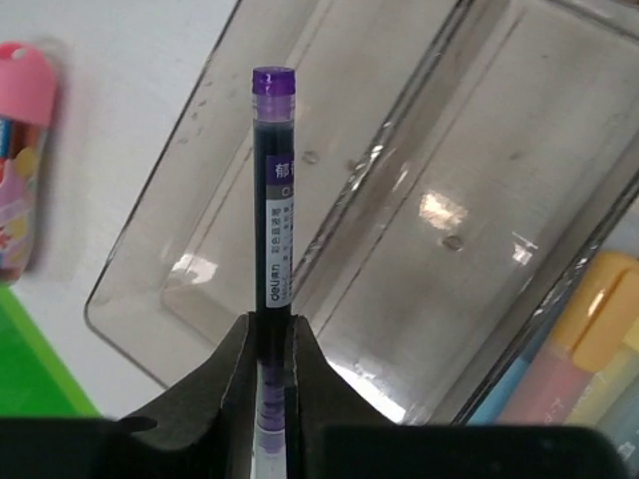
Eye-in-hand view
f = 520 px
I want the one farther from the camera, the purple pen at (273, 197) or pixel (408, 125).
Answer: pixel (408, 125)
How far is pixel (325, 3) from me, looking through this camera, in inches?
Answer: 10.2in
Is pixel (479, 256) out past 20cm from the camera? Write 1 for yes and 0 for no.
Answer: 1
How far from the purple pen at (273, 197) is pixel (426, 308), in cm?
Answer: 14.4cm
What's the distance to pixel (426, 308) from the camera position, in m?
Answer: 0.246m
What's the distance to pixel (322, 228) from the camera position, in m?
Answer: 0.235m
